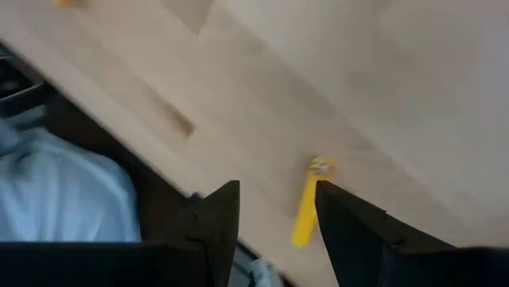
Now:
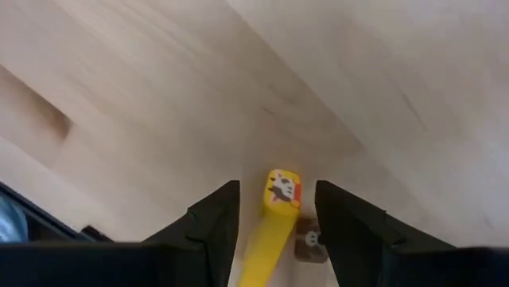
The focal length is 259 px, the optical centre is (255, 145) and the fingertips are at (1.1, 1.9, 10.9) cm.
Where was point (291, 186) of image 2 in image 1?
[327, 166]
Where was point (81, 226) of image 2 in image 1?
[192, 192]
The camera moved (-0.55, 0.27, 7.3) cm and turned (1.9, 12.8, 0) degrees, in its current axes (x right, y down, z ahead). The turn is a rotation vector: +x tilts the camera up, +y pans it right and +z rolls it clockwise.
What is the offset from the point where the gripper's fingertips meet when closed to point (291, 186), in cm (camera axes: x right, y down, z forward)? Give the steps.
In image 1: (327, 166)
Lens distortion: small, but the point shifts too little to triangulate reliably
Estimated depth ~ 10.5 cm
Right of the camera = (x - centre x) * depth / focal length = (291 - 255) * 10.5 / 259 = 1.5 cm
Down from the camera = (y - centre y) * depth / focal length = (186 - 145) * 10.5 / 259 = 1.7 cm
From the fingertips = (right, down, depth) - fingertips = (1.5, 1.7, 10.5) - (1.1, 1.9, 10.9) = (0.4, -0.2, -0.4) cm
If I closed now, would that point be between the fingertips? yes
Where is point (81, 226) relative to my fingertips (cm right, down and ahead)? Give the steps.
In image 1: (192, 192)
Lens distortion: small
With the camera's turn undone = (192, 192) rotated by (-1.9, -12.8, 0) degrees = (125, 205)
Parallax in x = 125 - 81 = 44 px
Pixels from centre = 125 - 255 = -130 px
Depth = (focal length * move right - pixels from centre * move ahead) / parallax = (259 * (-0.55) - (-130) * 7.3) / 44 = (-142.45 - (-949)) / 44 = 806.55 / 44 = 18.3 cm
Right of the camera ~ -12.5 cm
Down from the camera ~ 5.8 cm
From the fingertips = (right, down, depth) - fingertips = (-12.5, 5.8, 18.3) - (1.1, 1.9, 10.9) = (-13.6, 3.9, 7.4) cm
If I closed now, would that point be between the fingertips? no
